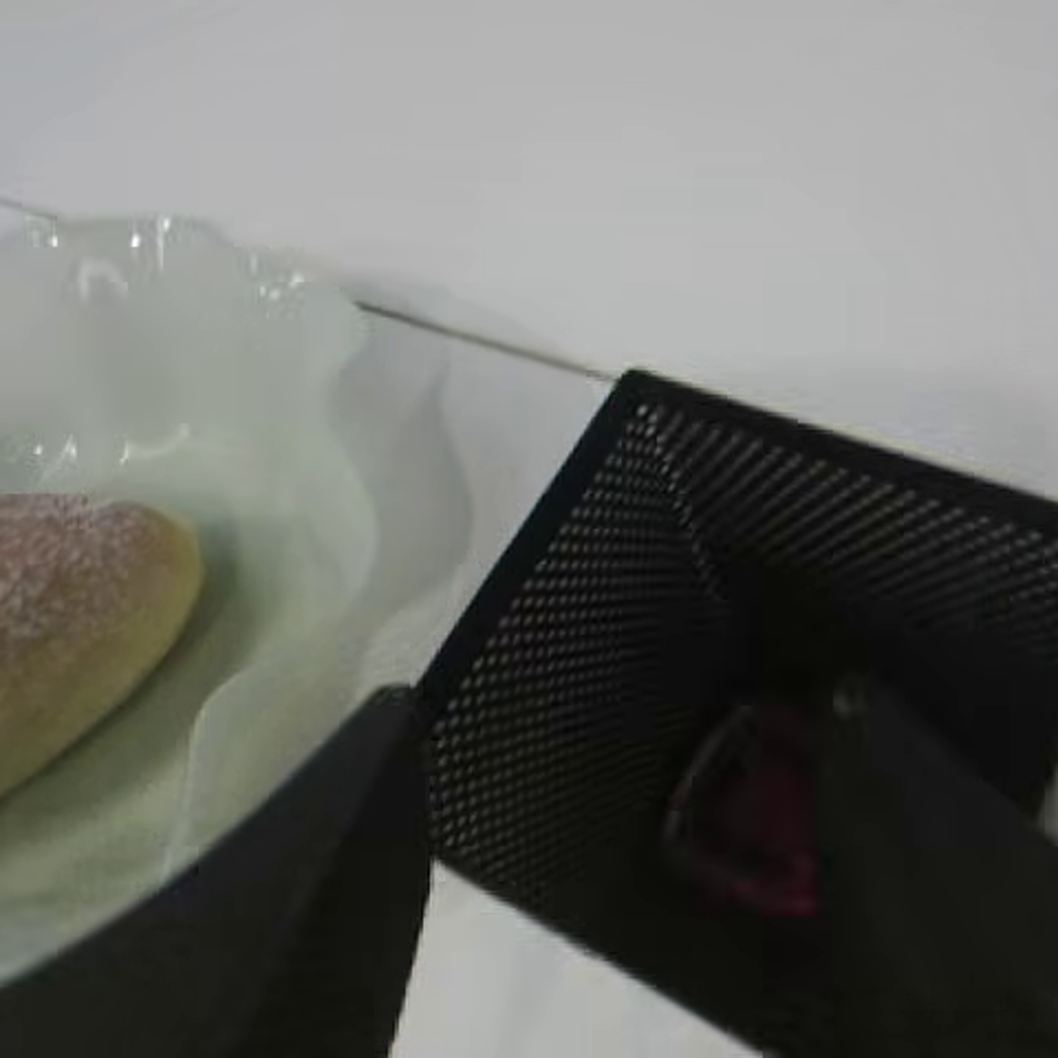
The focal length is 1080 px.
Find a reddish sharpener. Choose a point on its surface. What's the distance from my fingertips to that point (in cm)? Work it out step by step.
Where the fingertips would meet: at (615, 713), depth: about 12.1 cm
Reddish sharpener: at (754, 814), depth: about 20.7 cm
Ahead = object depth - fingertip depth = 20.7 - 12.1 = 8.6 cm
Right of the fingertips: about 2.6 cm
Down from the fingertips: about 3.7 cm
Total distance = sqrt(ahead^2 + right^2 + down^2) = sqrt(8.6^2 + 2.6^2 + 3.7^2) = 9.7 cm
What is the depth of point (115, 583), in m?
0.25
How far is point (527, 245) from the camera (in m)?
0.34
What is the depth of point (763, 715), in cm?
21.7
